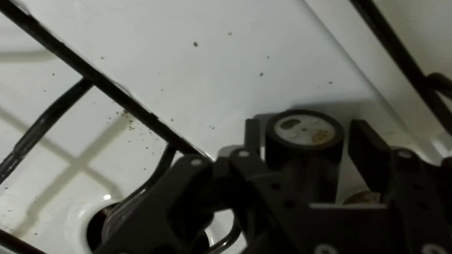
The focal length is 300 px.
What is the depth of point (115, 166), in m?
0.218
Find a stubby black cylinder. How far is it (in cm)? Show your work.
Pixel: (304, 133)
Edges: (265, 149), (340, 160)
Size in the image = sqrt((340 - 265)^2 + (160 - 149)^2) = 76 px
Actual size ≈ 3.8 cm
Depth = focal length * actual size / size in the image = 300 * 3.8 / 76 = 15.0 cm
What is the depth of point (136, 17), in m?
0.146
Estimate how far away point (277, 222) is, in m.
0.080
